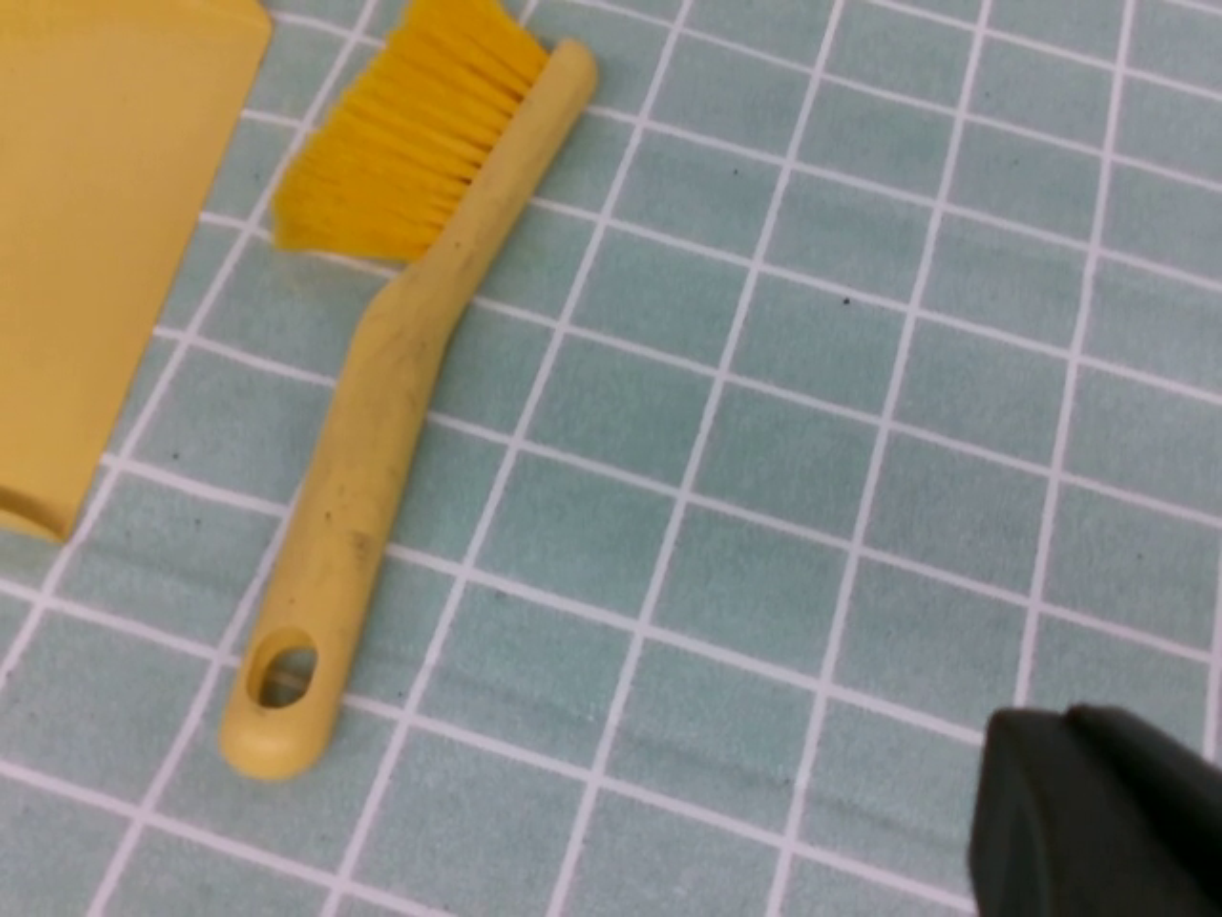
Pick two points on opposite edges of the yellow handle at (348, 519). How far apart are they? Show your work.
Actual size ≈ 19.5 cm
Endpoints: (246, 772), (510, 123)
Apparent size = √((510 - 246)² + (772 - 123)²) = 701 px
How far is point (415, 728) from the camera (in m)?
0.285
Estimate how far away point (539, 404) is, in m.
0.326
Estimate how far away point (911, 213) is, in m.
0.364
